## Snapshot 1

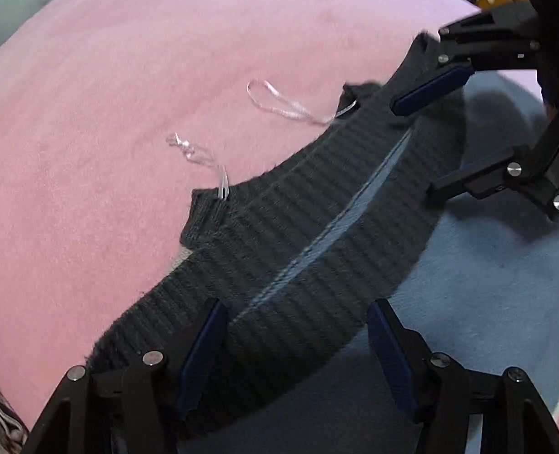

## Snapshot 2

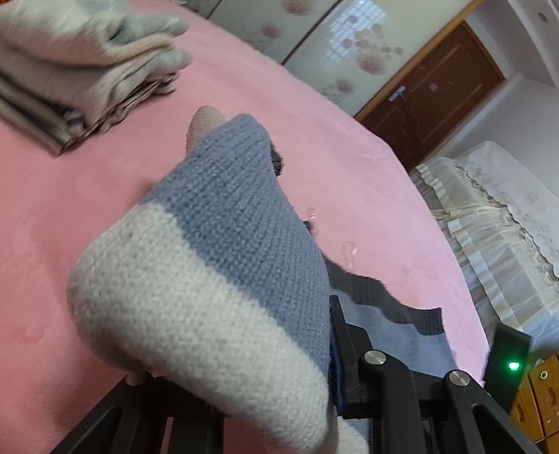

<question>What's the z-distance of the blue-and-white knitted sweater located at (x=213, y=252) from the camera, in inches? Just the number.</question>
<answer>2.5</answer>
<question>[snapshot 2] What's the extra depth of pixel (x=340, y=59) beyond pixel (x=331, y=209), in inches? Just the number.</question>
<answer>53.6</answer>
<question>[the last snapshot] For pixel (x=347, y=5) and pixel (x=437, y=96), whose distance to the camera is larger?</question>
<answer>pixel (x=437, y=96)</answer>
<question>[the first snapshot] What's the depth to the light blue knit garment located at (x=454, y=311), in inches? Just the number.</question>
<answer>4.9</answer>
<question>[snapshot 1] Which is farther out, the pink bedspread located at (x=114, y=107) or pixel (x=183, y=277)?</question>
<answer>pink bedspread located at (x=114, y=107)</answer>
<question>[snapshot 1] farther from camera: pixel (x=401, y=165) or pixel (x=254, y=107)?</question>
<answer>pixel (x=254, y=107)</answer>
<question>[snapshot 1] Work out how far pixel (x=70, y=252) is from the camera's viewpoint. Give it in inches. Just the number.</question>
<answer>6.3</answer>
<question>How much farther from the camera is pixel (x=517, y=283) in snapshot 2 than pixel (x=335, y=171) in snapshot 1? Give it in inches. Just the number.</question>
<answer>29.1</answer>
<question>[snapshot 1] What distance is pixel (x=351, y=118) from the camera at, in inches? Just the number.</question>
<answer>6.8</answer>
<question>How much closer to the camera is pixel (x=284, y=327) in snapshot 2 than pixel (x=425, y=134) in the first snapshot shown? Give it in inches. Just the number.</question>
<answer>3.8</answer>
